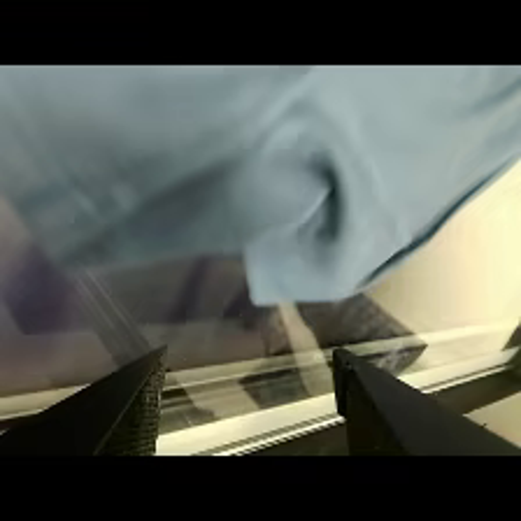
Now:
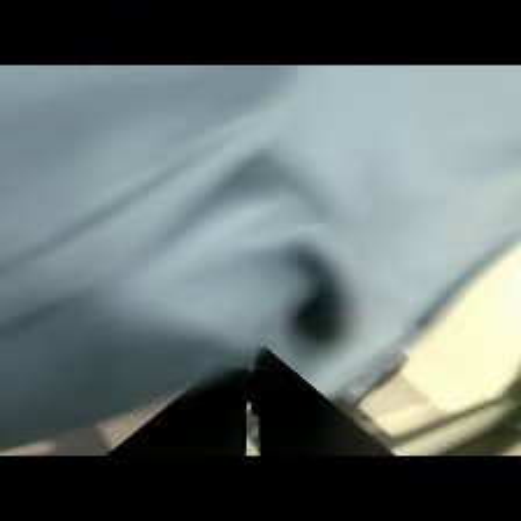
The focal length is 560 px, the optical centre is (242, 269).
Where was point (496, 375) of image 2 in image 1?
[498, 318]
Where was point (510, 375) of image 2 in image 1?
[512, 321]
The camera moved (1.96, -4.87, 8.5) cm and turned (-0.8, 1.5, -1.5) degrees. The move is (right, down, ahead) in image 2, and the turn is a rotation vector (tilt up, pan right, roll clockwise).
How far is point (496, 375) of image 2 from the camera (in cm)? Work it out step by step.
Match in image 1: (498, 318)
Lens distortion: small
Corrected for the turn = (498, 318) rotated by (0.8, -1.5, 1.5) degrees = (479, 316)
Disparity in y = 316 - 375 = -59 px
Pixels from centre = 316 - 269 = 47 px
Depth = (focal length × move down - pixels from centre × move ahead) / disparity = (560 × (-4.87) - 47 × 8.5) / (-59) = (-2727.2 - 399.5) / (-59) = -3126.7 / (-59) = 53.0 cm
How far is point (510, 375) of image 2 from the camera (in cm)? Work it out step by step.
Match in image 1: (512, 321)
Lens distortion: small
Corrected for the turn = (512, 321) rotated by (0.8, -1.5, 1.5) degrees = (493, 319)
Disparity in y = 319 - 375 = -56 px
Pixels from centre = 319 - 269 = 50 px
Depth = (focal length × move down - pixels from centre × move ahead) / disparity = (560 × (-4.87) - 50 × 8.5) / (-56) = (-2727.2 - 425) / (-56) = -3152.2 / (-56) = 56.3 cm
